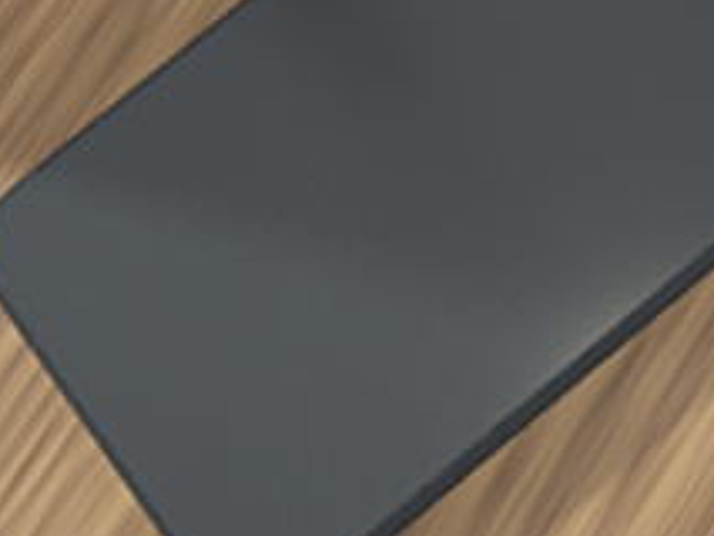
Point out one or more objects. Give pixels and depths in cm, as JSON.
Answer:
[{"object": "phone", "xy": [521, 105], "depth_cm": 20.1}]

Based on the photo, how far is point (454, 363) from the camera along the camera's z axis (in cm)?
19.7

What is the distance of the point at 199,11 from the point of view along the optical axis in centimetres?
22.5

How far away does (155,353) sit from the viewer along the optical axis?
20.8 cm

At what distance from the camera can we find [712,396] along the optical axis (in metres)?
0.195

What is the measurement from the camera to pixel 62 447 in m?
0.218

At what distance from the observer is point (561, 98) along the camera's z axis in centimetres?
19.9
